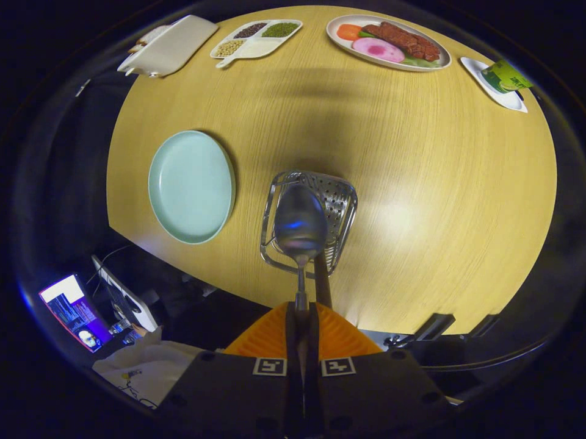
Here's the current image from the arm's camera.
- Can you measure the dark handle located at 322,277 to the pale green plate located at 190,186?
- 0.281 metres
- Which one is closer to the lens, the dark handle located at 322,277 or the pale green plate located at 190,186, in this image?
- the dark handle
- Find how much deeper the spot at 326,144 is than the metal spoon located at 300,223 in this image.
- 0.099 metres
- Estimate depth: the wooden table located at 427,182.
- 0.209 metres
- Figure out whether the spot at 215,229 or the spot at 353,249 is nearer the camera.
- the spot at 353,249
